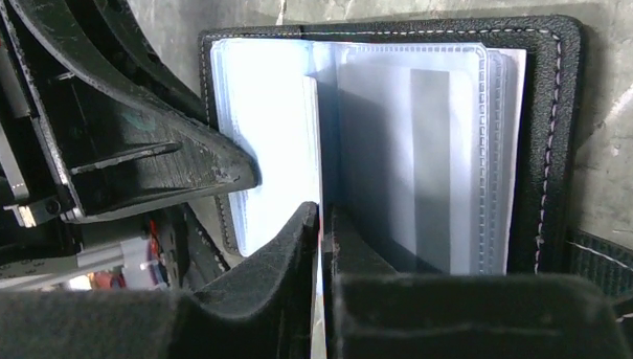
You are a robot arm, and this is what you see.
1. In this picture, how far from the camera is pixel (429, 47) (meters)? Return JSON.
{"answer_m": 0.103}
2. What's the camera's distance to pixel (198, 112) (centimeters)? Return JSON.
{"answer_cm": 20.6}
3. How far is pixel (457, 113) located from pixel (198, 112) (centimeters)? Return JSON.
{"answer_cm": 13.7}
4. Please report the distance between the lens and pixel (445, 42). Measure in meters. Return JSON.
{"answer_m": 0.102}
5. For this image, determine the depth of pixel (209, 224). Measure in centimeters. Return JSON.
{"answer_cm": 31.3}
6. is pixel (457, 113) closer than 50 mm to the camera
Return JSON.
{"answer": false}
